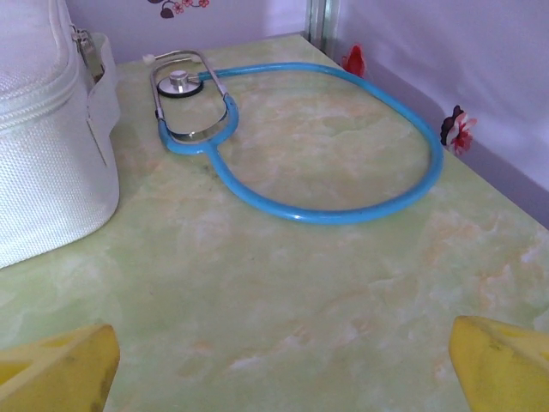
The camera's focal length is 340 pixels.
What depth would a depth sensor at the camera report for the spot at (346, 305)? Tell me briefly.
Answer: About 17.7 cm.
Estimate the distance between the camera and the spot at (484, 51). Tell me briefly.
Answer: Somewhere near 27.3 cm.
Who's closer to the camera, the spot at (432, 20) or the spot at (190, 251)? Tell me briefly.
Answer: The spot at (190, 251) is nearer the lens.
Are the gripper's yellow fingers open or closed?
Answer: The gripper is open, with its two fingers far apart.
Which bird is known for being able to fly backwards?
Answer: The hummingbird
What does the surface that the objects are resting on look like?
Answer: It is a pale green, marble-patterned surface with cream and brownish streaks.
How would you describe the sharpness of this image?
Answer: The image is somewhat soft and grainy, but the main objects are still easy to make out.
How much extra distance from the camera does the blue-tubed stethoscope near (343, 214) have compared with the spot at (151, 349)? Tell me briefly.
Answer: The blue-tubed stethoscope near (343, 214) sits 5.2 cm further back.
